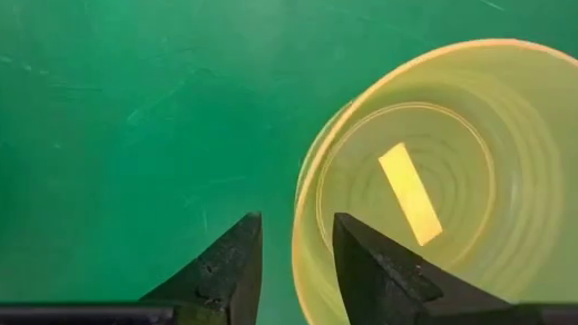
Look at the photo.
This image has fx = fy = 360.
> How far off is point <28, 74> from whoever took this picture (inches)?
4.7
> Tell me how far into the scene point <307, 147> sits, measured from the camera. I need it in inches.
5.7
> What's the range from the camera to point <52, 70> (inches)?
4.8
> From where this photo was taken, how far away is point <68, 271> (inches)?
5.3
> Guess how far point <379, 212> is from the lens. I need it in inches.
6.0
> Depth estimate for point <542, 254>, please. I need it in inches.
5.5
